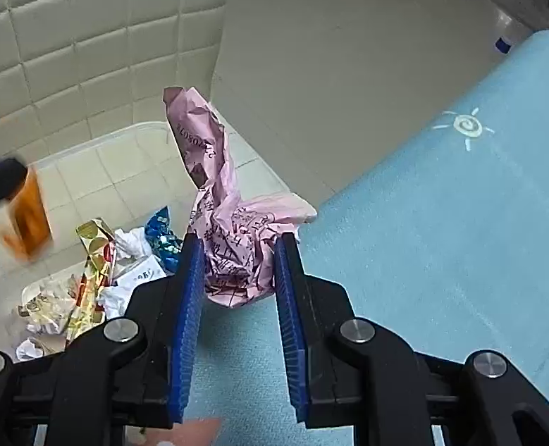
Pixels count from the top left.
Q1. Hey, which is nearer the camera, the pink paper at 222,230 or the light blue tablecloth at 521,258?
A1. pink paper

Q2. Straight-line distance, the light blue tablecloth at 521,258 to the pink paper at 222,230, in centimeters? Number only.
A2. 19.9

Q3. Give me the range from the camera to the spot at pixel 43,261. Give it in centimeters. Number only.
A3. 47.6

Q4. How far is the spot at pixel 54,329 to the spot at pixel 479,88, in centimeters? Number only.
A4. 46.5

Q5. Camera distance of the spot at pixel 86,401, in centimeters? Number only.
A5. 6.4

